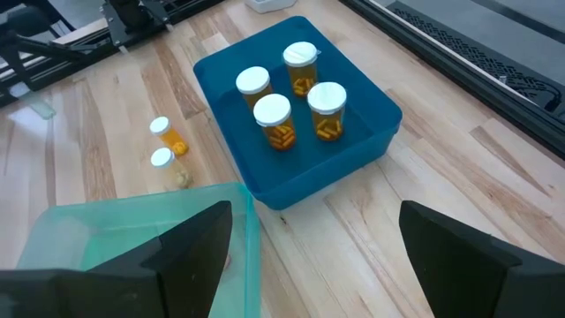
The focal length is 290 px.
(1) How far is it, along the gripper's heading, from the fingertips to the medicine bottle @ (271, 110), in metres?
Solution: Around 0.247 m to go.
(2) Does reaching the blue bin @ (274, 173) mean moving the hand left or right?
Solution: Left, I think.
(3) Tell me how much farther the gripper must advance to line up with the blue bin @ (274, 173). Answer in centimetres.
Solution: It's 25.3 cm.
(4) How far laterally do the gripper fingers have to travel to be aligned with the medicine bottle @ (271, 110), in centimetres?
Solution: Roughly 2.9 cm to the left for the medicine bottle @ (271, 110).
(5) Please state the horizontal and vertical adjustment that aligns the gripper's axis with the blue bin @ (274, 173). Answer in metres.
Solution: In the gripper's frame, pointing the fingers straight at the blue bin @ (274, 173) calls for a shift of 0.027 m to the left and 0.090 m down.
